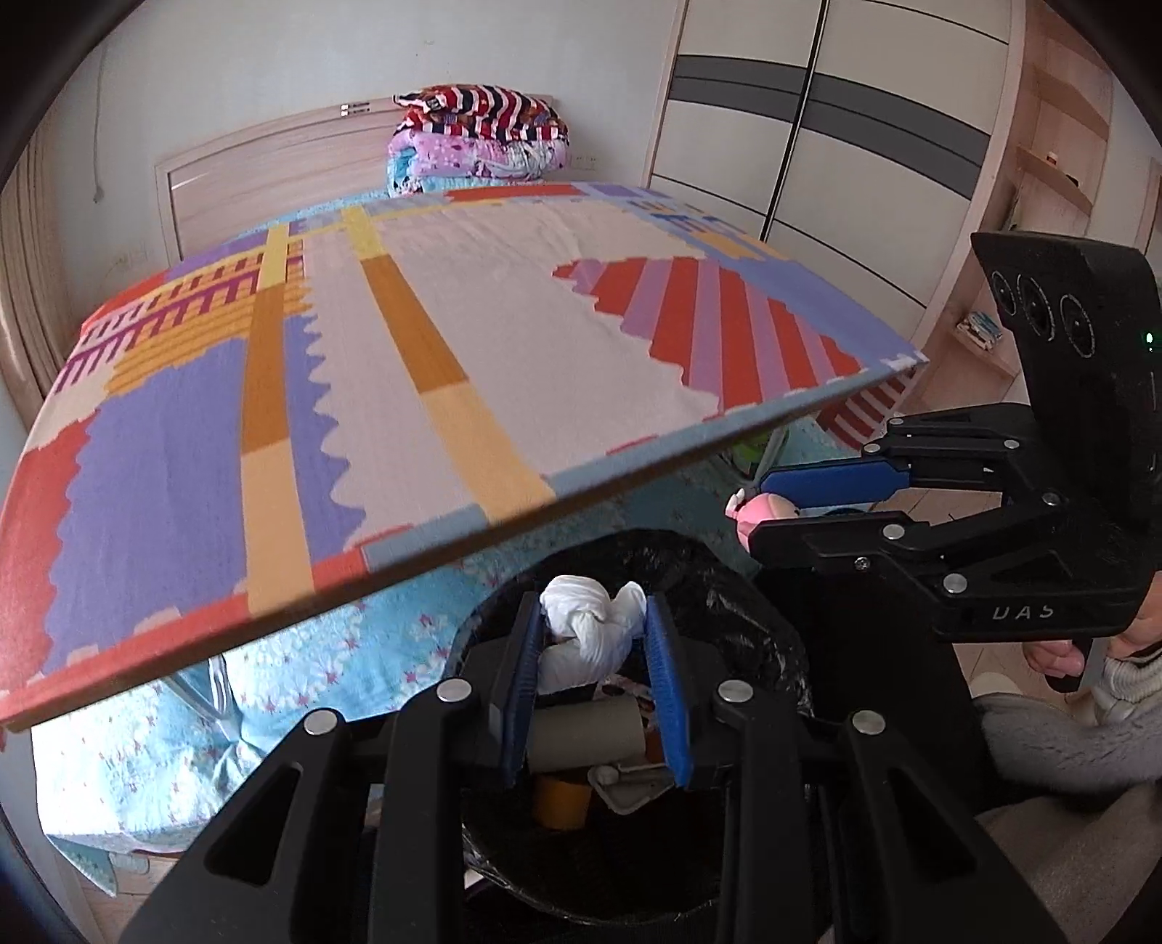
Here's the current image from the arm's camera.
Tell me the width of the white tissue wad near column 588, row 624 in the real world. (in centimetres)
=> 2 centimetres
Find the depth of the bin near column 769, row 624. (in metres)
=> 0.26 metres
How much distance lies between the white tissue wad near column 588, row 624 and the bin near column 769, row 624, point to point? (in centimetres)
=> 20 centimetres
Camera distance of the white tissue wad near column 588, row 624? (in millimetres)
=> 104 millimetres
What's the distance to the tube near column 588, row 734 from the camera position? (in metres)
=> 0.32 metres
